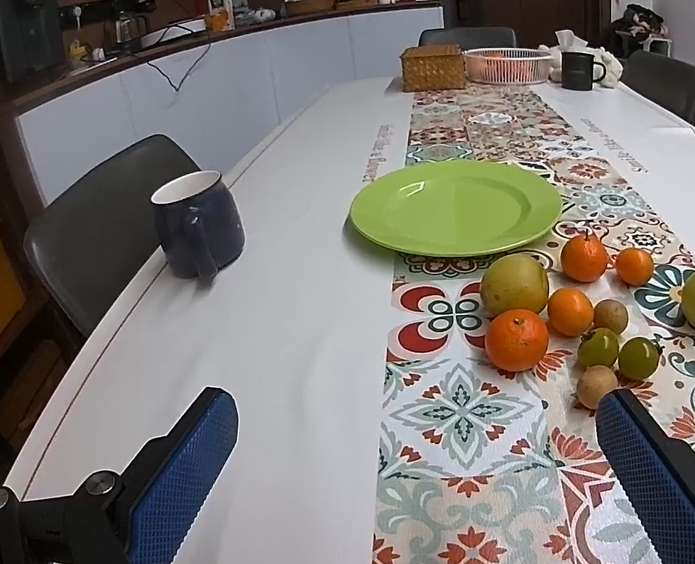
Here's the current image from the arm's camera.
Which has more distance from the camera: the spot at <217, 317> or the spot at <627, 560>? the spot at <217, 317>
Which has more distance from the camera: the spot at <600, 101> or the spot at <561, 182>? the spot at <600, 101>
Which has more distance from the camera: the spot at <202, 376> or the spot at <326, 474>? the spot at <202, 376>
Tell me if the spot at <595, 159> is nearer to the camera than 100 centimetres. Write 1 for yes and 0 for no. 1
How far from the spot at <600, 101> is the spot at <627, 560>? 97.0 centimetres
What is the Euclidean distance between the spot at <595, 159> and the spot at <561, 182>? 11.2 centimetres
